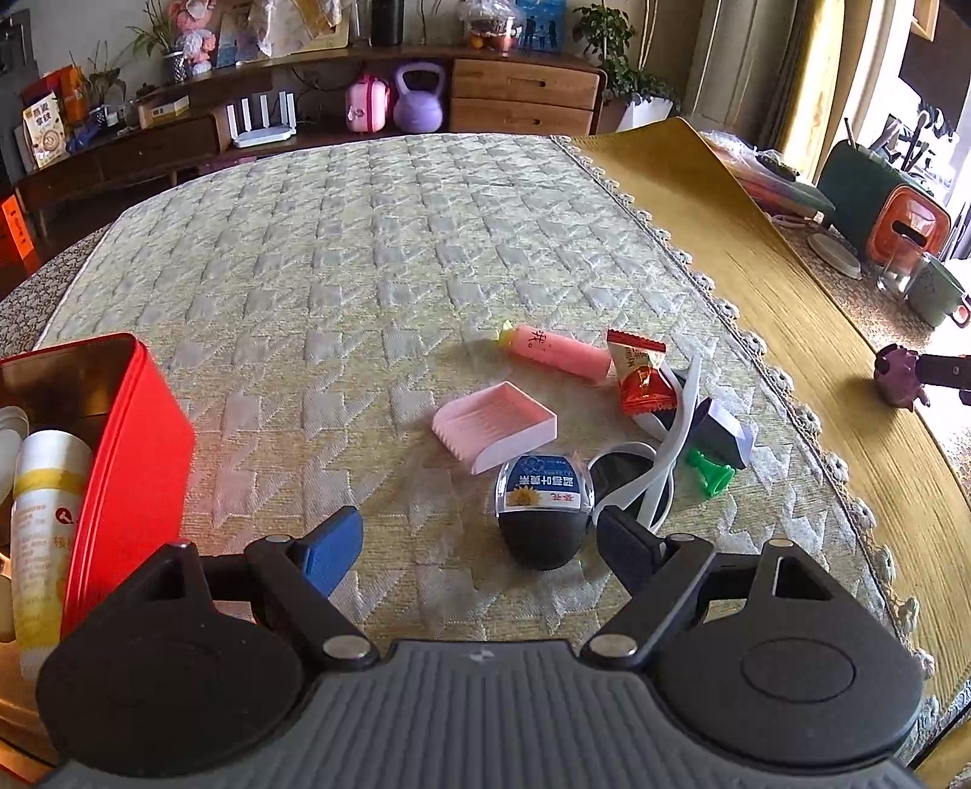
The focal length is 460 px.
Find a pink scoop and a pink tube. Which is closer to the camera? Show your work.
Pink scoop: pixel (494, 424), depth ~ 19.8 cm
Pink tube: pixel (559, 353), depth ~ 23.2 cm
Depths: 19.8 < 23.2
Closer: pink scoop
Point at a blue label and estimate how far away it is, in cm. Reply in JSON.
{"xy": [543, 499], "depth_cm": 17.2}
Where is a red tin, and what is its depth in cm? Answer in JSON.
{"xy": [130, 450], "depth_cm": 13.2}
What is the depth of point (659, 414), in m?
0.210
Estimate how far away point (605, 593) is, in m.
0.164
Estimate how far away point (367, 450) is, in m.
0.199
